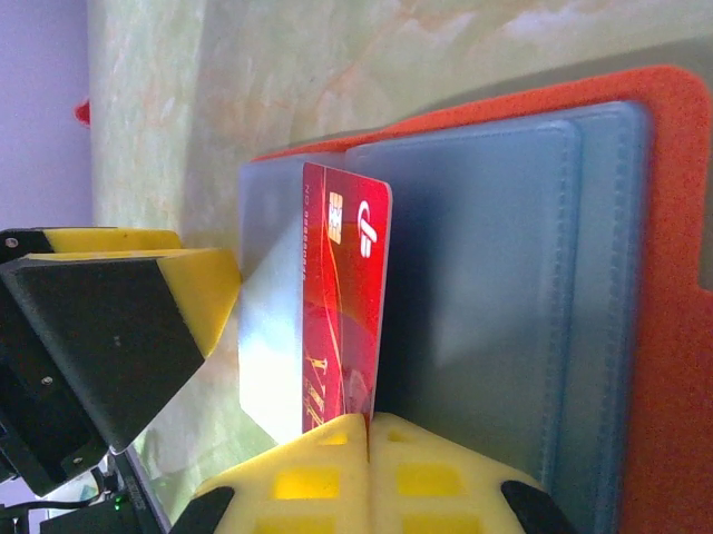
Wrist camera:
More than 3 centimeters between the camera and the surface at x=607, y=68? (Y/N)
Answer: Y
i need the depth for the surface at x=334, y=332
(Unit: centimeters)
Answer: 10.8 centimeters
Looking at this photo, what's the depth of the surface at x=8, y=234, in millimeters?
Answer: 201 millimeters
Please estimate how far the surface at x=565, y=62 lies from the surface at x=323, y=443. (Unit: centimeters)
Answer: 8.0 centimeters
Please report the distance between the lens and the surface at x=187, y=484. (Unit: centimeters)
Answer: 25.8 centimeters
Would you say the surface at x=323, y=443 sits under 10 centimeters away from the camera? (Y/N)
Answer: Y
